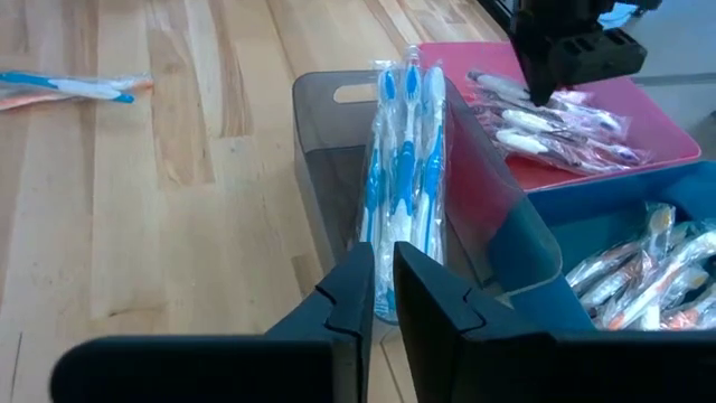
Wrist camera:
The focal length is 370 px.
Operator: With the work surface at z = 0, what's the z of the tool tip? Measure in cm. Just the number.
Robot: 16.1
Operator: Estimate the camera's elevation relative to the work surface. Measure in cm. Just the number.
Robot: 25.7
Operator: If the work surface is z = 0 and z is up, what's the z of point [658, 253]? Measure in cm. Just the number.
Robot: 2.9
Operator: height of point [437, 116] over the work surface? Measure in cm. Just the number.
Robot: 8.6
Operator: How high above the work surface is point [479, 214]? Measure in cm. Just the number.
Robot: 2.9
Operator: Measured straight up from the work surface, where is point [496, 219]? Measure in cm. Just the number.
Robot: 4.1
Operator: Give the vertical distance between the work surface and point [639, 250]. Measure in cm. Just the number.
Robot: 2.2
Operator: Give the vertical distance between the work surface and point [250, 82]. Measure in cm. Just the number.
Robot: 0.0
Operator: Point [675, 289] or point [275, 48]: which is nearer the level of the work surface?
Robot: point [275, 48]
